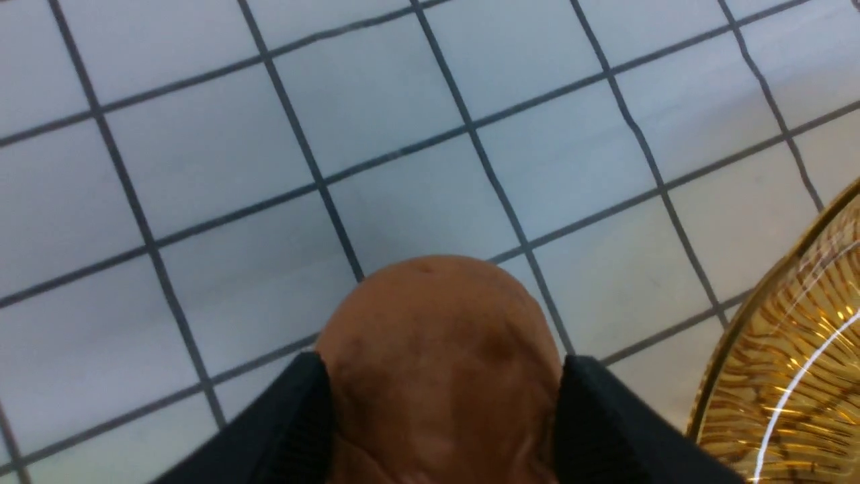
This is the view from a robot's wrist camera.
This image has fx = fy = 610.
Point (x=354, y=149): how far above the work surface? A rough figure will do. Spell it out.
Zero centimetres.

